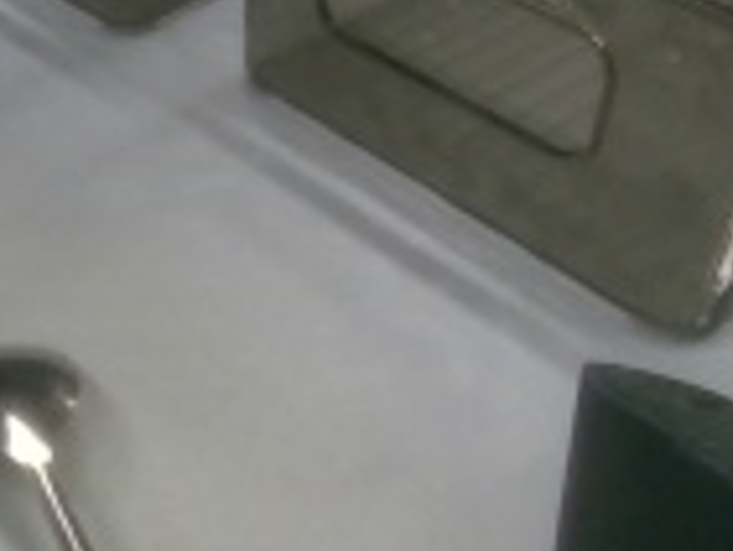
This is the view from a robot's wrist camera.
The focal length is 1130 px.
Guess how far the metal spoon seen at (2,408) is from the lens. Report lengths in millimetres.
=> Depth: 229mm.
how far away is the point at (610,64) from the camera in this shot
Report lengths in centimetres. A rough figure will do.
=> It's 25cm away.
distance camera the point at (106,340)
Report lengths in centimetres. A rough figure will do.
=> About 26cm.
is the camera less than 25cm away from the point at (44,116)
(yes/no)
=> No
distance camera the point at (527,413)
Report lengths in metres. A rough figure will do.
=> The point at (527,413) sits about 0.25m away.
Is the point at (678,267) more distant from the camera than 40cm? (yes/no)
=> No
